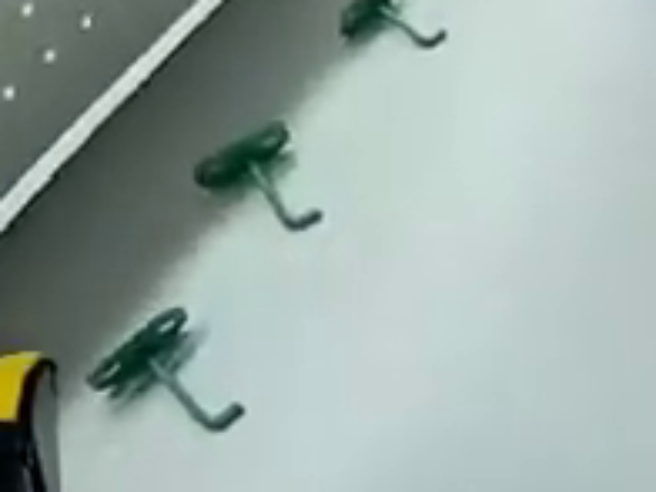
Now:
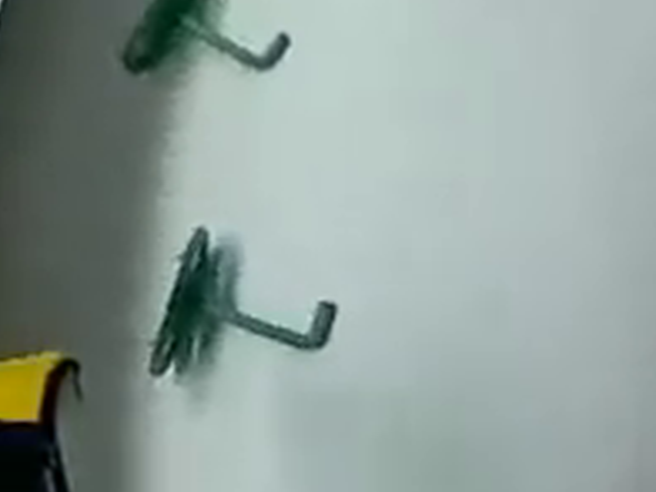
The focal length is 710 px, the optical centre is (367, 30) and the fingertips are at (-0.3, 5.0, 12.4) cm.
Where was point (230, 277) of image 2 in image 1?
[185, 354]
